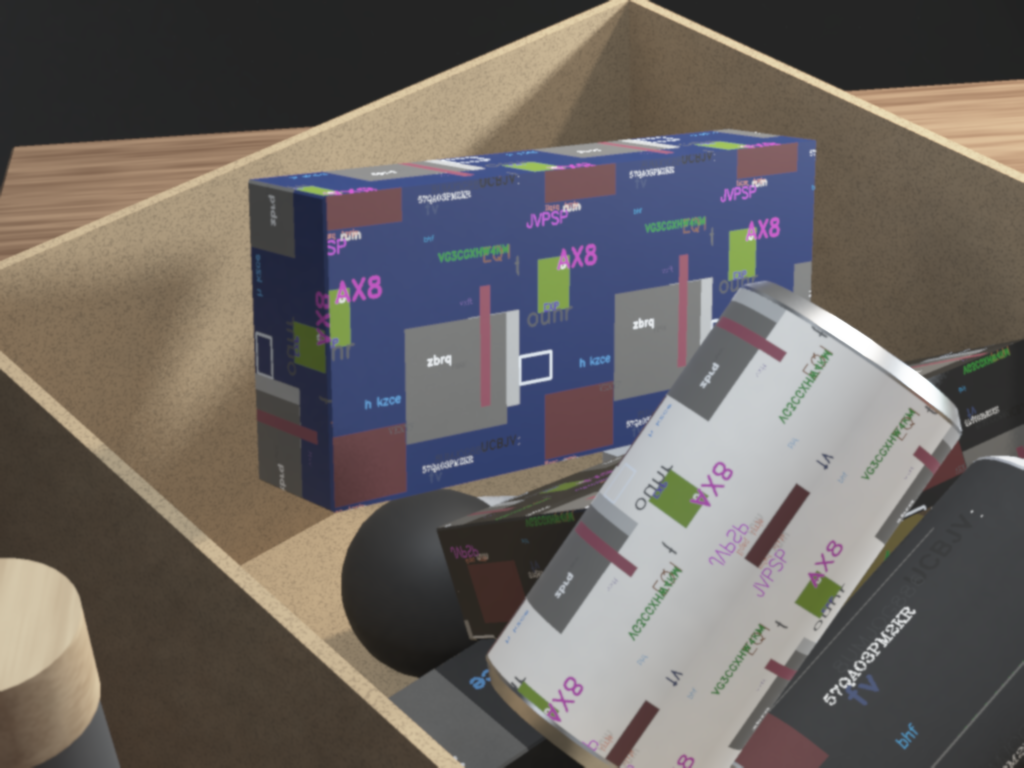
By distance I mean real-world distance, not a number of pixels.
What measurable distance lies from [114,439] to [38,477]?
3.52 inches

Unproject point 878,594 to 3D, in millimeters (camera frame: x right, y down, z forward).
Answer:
(100, 57, 528)

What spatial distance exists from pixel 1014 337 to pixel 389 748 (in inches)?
11.93

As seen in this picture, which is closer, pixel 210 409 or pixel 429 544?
pixel 429 544

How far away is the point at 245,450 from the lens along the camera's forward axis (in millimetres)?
718

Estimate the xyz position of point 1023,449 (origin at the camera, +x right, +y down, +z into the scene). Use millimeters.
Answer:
(162, 21, 614)

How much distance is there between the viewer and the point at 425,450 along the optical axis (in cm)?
53.2

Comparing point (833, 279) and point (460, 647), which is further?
point (833, 279)

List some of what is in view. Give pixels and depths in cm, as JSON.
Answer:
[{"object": "box", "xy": [502, 302], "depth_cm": 53.9}]

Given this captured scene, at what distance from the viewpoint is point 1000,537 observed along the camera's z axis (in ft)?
1.70

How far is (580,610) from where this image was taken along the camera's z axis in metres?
0.47

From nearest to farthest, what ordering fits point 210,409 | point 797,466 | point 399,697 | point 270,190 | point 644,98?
point 797,466
point 270,190
point 399,697
point 210,409
point 644,98

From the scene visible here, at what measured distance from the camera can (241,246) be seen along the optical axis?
26.45 inches

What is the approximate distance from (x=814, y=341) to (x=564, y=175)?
0.375ft

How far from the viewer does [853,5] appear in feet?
9.81

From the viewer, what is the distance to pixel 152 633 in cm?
56.2

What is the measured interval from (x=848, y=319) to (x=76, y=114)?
2.25 meters

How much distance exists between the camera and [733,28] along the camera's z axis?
294.5 centimetres
